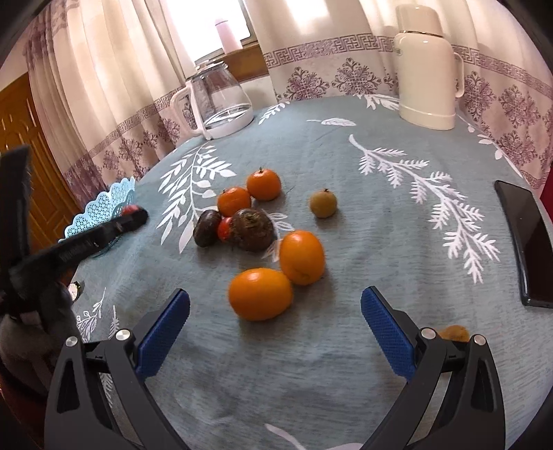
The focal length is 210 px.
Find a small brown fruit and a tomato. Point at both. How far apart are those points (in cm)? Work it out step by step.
Small brown fruit: pixel (323, 202), depth ≈ 19.5 cm
Tomato: pixel (223, 230), depth ≈ 20.4 cm
Gap in the image plane ≈ 9.9 cm
Depth gap = 20.4 - 19.5 = 0.9 cm
Total distance = sqrt(gap in the image plane^2 + depth gap^2) = sqrt(9.9^2 + 0.9^2) = 9.9 cm
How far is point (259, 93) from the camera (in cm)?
62.4
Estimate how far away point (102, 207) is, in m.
0.36
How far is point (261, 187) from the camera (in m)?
0.24
